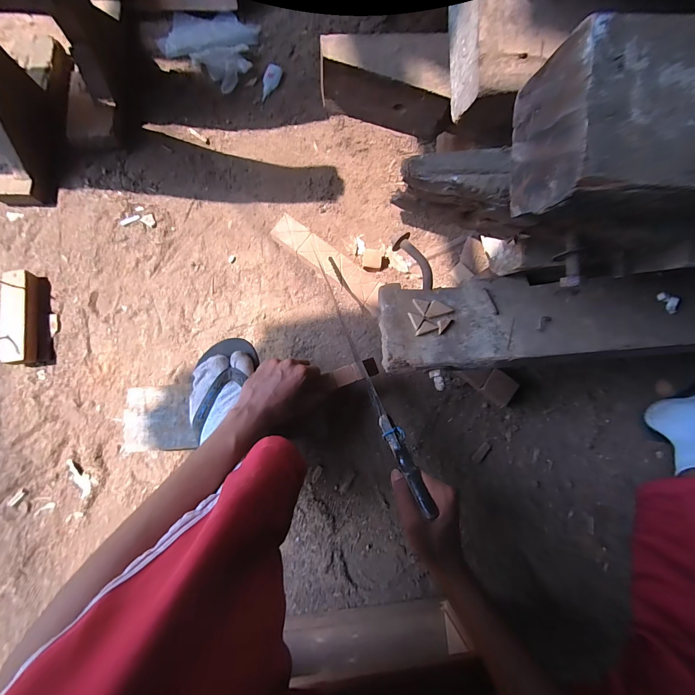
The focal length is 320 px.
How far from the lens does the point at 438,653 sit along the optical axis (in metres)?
0.54

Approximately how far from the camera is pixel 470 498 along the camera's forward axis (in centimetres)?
62.9

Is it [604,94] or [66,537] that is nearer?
[604,94]

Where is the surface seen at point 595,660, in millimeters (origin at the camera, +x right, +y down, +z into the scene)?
(436, 550, 570)

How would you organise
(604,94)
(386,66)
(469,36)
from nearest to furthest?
(604,94) < (469,36) < (386,66)

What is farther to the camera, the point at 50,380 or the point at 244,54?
the point at 244,54

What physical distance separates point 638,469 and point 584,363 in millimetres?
247

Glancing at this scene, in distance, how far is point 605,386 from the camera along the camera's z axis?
66.2 cm

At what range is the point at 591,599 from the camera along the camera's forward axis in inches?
23.91

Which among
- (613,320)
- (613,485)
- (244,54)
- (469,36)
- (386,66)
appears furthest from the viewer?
(244,54)

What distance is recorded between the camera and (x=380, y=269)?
2.131ft

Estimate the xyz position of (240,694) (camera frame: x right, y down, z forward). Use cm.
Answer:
(-6.0, 19.4, 18.1)

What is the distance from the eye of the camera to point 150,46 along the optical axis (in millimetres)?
707

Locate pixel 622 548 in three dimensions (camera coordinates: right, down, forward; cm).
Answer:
(53.0, 38.7, 62.6)

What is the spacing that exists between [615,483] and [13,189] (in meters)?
1.28

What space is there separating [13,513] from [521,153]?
2.918ft

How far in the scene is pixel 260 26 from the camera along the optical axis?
753 millimetres

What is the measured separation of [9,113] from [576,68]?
2.722 ft

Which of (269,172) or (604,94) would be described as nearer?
(604,94)

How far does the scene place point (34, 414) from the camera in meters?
0.58

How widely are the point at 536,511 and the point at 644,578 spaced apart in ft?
0.60

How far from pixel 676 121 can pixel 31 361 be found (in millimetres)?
861

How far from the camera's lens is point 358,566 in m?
0.59
